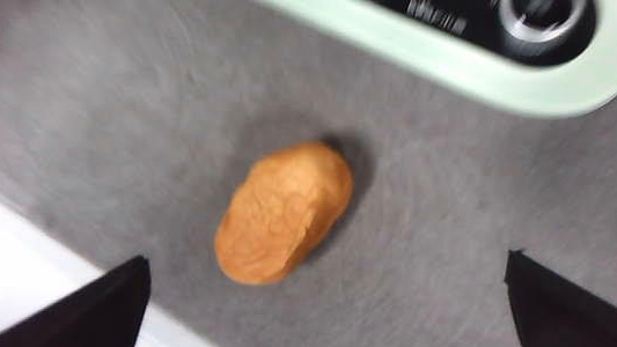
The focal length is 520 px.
The potato at 284,213 — how far ahead of the fingertips along the approach axis?
Answer: 5.5 inches
Is the potato at 284,213 found on the right side of the jaws from the camera's view?
Answer: no
